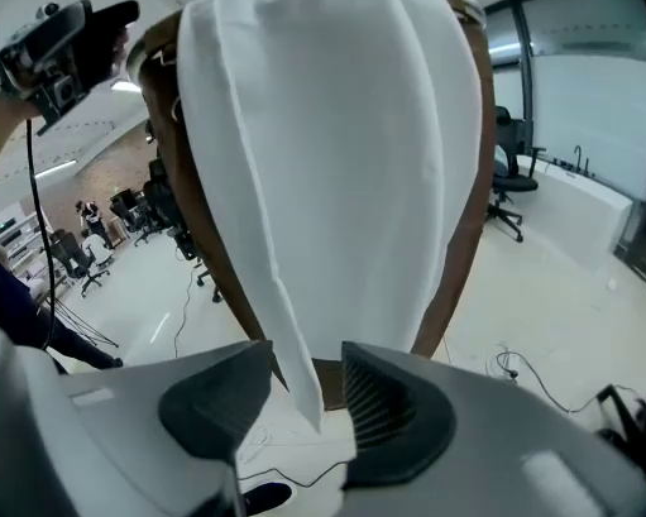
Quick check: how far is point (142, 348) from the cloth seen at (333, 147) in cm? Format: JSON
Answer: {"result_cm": 197.9}
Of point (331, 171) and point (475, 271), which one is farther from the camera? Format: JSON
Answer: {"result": "point (475, 271)"}
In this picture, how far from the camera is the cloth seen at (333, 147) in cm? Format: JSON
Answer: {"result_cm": 12.1}
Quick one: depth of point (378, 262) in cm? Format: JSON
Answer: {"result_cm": 15.1}
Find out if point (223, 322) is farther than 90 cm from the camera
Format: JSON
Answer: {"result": true}
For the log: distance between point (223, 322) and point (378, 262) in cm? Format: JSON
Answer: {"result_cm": 145.6}
